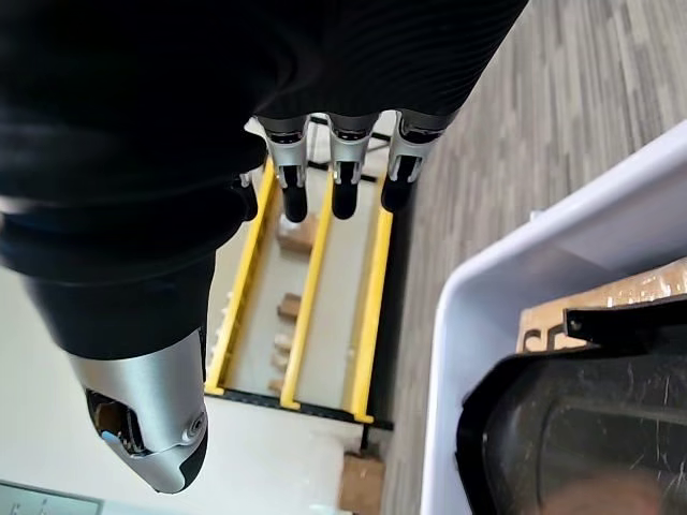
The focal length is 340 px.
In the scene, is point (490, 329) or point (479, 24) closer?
point (479, 24)

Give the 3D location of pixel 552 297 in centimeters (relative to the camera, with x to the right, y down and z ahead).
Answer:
(17.0, 1.8, 25.7)

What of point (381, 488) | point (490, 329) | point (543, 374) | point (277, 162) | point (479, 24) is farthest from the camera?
point (381, 488)

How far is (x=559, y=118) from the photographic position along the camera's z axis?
31.52 inches

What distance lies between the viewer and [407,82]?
7.4cm

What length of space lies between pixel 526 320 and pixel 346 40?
259 millimetres

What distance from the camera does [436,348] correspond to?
11.72 inches

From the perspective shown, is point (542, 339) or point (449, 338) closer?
point (542, 339)

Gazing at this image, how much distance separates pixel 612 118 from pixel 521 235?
66.0 centimetres

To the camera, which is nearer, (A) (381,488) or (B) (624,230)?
(B) (624,230)

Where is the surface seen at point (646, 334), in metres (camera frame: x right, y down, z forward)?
(0.155, 0.030, 0.164)

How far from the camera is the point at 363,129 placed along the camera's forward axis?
127 mm

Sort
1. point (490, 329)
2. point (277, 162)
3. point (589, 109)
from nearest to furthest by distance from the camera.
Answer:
point (277, 162) < point (490, 329) < point (589, 109)

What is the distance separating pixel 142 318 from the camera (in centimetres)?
6.1

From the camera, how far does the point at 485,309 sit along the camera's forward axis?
0.296 m

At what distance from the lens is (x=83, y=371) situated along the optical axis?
0.215 feet

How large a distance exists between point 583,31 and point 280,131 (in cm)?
102.6

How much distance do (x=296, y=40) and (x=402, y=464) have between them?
135.9 centimetres

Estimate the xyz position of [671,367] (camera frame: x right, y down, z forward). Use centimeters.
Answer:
(15.2, 4.2, 14.8)

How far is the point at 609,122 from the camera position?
66.6cm

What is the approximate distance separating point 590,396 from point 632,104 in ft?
2.376

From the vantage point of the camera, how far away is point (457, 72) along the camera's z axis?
7.4 cm

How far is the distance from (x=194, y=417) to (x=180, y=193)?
0.183 feet
